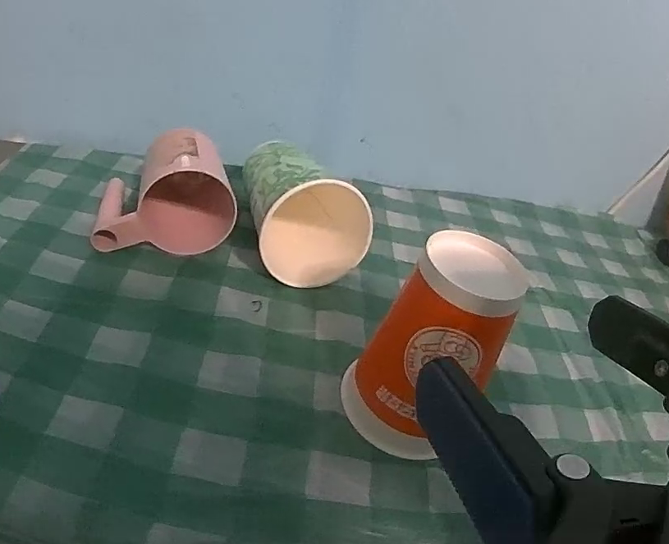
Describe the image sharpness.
Slightly soft and grainy

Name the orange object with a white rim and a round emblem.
An upside-down paper cup

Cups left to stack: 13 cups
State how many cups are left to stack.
13 cups

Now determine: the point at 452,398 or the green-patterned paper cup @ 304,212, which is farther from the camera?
The green-patterned paper cup @ 304,212

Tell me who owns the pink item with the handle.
I can't tell who owns it from a photo.

